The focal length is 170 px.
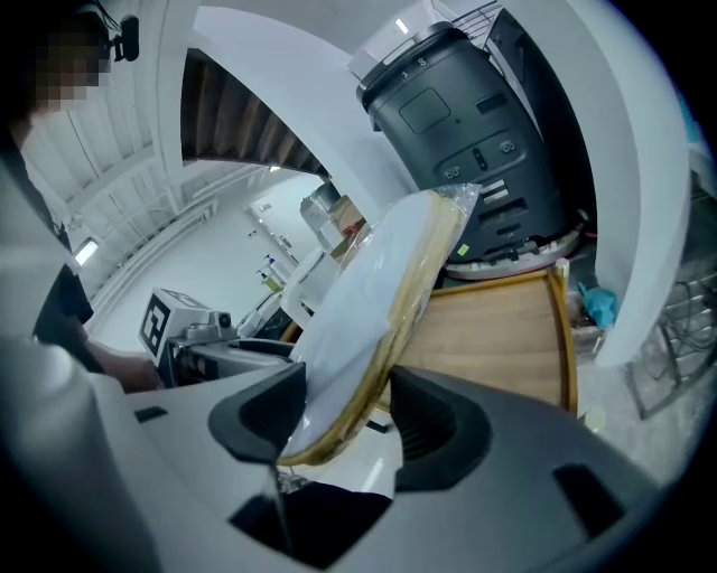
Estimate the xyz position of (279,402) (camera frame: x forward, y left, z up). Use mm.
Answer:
(64, 32, -52)

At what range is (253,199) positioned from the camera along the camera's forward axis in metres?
2.923

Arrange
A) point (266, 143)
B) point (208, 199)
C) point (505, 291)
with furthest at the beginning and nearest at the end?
point (208, 199) → point (266, 143) → point (505, 291)

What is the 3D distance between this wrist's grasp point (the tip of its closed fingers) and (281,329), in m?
0.503

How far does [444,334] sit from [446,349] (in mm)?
36

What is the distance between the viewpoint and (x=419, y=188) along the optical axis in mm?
680

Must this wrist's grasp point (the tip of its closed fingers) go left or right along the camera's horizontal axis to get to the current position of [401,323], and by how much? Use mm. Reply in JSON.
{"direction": "right", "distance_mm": 35}

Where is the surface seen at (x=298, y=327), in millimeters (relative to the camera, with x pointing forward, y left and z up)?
(569, 182, -144)

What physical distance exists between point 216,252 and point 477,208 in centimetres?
343.1

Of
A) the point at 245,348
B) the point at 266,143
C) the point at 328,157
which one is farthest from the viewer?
the point at 266,143

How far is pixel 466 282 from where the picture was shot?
766 millimetres

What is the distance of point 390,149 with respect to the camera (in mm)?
866

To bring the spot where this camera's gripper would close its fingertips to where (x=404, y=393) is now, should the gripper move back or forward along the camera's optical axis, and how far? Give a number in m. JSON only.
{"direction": "back", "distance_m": 0.033}

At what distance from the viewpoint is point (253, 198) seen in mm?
2919

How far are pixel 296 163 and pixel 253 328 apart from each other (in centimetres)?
249.7

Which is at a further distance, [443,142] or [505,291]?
[443,142]

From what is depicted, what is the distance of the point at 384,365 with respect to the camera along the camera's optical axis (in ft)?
0.289

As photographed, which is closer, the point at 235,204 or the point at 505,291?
the point at 505,291

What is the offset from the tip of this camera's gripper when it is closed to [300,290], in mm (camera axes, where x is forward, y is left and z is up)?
(256, 102, 44)

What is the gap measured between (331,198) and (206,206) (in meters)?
2.149

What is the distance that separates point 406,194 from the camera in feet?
2.814

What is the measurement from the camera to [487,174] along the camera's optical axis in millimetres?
442

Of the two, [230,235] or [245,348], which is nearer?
[245,348]

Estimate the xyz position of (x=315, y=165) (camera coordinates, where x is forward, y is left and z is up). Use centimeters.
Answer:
(225.1, 54.3, 186.5)

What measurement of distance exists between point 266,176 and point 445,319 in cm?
406.1

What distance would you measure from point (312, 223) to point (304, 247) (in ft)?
4.939

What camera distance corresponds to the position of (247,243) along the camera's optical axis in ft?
9.160
